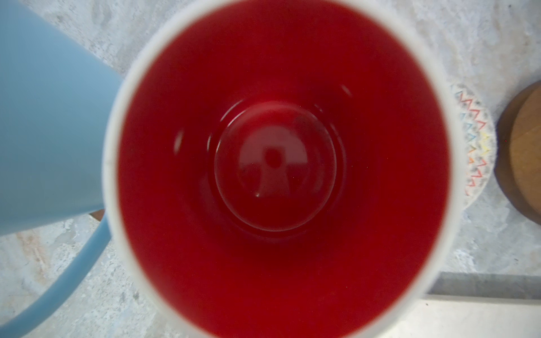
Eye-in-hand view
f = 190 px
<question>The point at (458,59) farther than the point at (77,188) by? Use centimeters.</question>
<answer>7.1 cm</answer>
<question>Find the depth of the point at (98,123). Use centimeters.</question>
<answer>7.5 cm</answer>
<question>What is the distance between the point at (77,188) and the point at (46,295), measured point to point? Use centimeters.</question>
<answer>4.9 cm</answer>
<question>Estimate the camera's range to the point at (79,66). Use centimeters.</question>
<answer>7.1 cm</answer>
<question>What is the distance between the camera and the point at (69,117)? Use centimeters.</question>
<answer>6.3 cm</answer>
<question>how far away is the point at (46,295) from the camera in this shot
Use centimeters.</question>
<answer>8.0 cm</answer>
